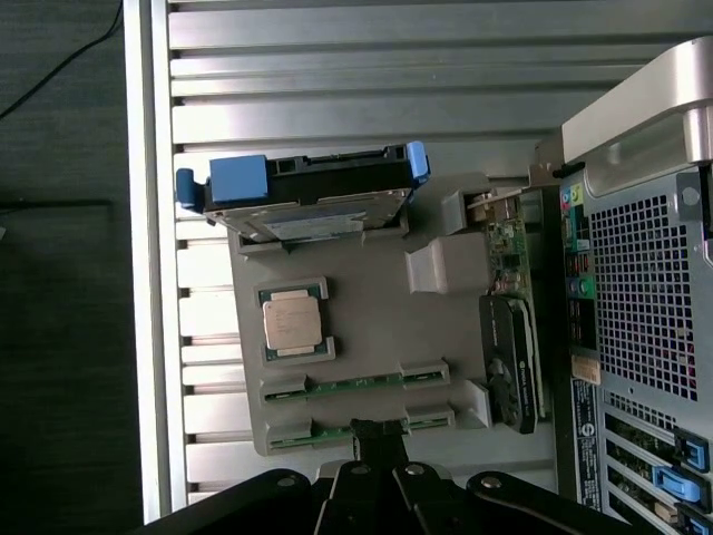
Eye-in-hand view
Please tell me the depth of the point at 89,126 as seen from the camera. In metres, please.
1.209 m.

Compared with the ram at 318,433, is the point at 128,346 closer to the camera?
no

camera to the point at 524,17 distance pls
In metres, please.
It's about 0.375 m away.

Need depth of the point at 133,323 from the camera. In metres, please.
1.185 m, roughly.

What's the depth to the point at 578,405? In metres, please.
Close to 0.348 m.

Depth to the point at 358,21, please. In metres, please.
Depth: 0.369 m.

